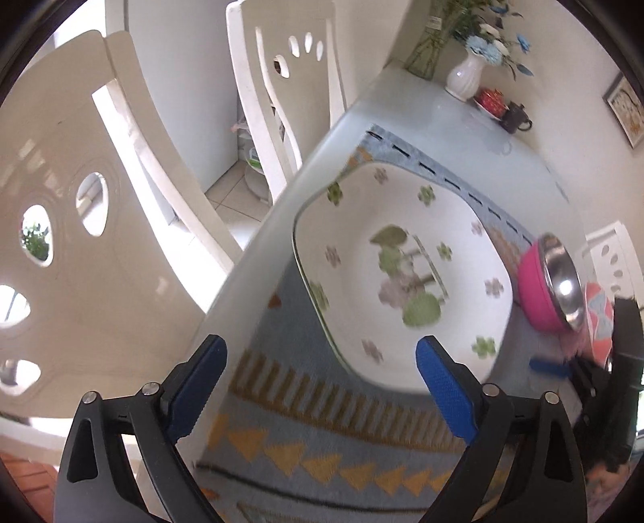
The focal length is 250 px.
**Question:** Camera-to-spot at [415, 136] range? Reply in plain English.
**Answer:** It's 299 millimetres away.

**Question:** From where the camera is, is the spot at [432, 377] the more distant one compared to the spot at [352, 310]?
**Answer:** no

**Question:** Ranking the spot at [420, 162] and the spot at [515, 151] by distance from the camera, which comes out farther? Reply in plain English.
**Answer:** Probably the spot at [515, 151].

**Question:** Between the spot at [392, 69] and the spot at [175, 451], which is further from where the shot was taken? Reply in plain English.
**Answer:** The spot at [392, 69], by depth.

